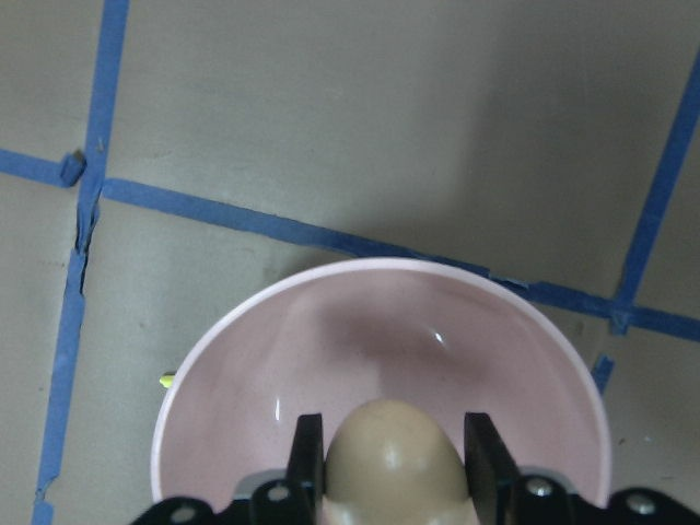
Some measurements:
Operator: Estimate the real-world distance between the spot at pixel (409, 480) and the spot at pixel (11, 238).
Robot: 197 mm
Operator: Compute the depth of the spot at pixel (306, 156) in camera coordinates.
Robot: 214 mm
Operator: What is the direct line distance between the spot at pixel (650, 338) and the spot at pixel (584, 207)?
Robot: 69 mm
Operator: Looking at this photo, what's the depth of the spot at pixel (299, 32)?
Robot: 205 mm
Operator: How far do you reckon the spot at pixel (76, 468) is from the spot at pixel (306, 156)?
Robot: 185 mm
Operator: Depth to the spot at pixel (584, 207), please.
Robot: 218 mm
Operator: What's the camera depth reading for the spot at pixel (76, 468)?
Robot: 242 mm
